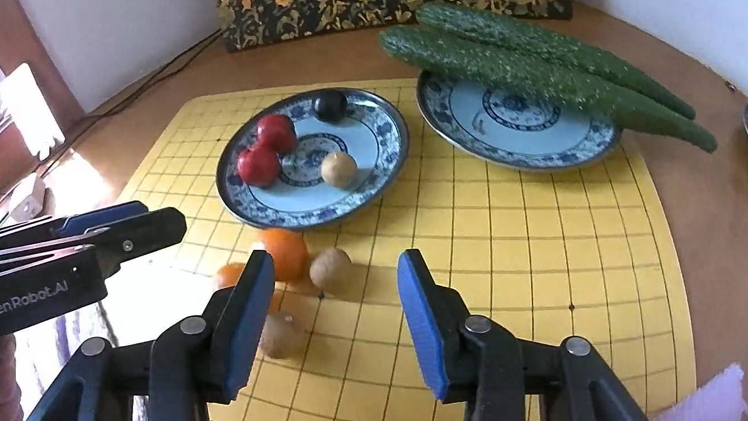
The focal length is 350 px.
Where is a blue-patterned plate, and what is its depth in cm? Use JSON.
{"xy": [373, 134], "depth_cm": 26.7}
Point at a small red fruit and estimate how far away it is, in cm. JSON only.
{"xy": [257, 165], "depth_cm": 23.9}
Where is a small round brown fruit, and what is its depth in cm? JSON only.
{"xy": [338, 168], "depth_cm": 22.3}
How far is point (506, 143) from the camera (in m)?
0.23
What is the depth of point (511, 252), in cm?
17.8
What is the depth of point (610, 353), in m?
0.12
